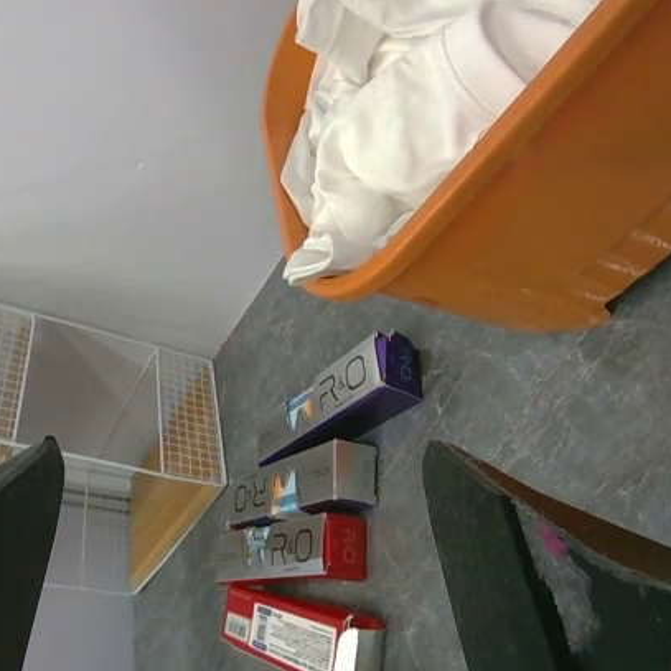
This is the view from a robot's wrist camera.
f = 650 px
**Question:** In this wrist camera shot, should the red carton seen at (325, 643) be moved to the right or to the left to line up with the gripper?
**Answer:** left

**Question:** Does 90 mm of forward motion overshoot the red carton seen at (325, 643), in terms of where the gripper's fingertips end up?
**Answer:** yep

